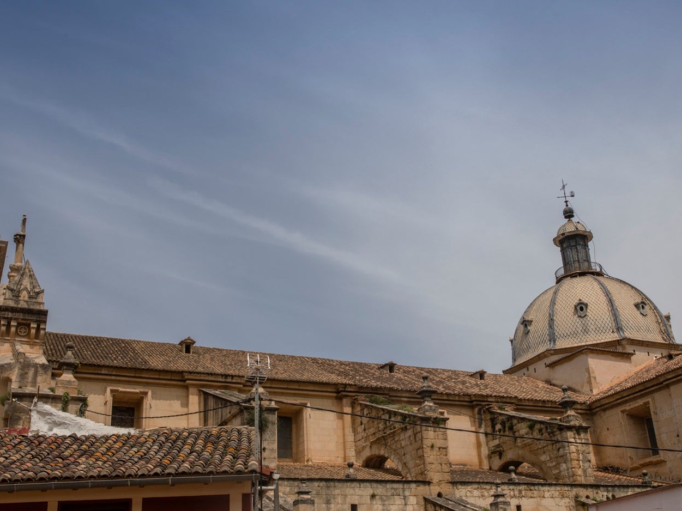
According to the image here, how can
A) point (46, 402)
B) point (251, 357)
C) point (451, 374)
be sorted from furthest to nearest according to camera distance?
point (451, 374) > point (251, 357) > point (46, 402)

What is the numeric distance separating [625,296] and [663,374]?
11014mm

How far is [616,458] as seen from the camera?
33109 mm

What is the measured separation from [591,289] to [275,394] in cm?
2041

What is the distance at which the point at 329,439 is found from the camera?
28786mm

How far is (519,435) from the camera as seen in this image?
29891 mm

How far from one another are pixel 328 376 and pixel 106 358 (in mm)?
8330

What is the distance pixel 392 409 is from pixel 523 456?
19.0 feet

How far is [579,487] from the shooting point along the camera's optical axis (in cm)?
2676

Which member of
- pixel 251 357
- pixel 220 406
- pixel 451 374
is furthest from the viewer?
pixel 451 374

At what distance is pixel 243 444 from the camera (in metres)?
13.3

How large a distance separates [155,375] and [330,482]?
7.69 metres

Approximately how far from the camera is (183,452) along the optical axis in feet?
41.7

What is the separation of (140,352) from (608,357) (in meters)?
22.3

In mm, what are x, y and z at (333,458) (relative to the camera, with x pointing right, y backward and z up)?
(-250, -28531, -7317)

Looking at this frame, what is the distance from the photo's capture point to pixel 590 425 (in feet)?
115

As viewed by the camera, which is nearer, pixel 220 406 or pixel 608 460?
pixel 220 406

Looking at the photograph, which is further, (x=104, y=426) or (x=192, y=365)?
(x=192, y=365)

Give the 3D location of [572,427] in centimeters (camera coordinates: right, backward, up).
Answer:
(827, -2827, -614)

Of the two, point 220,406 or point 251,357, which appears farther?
point 251,357

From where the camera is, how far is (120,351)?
28152 mm

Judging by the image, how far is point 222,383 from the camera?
27761 mm

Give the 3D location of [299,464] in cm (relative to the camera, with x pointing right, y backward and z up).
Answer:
(-142, -2704, -714)
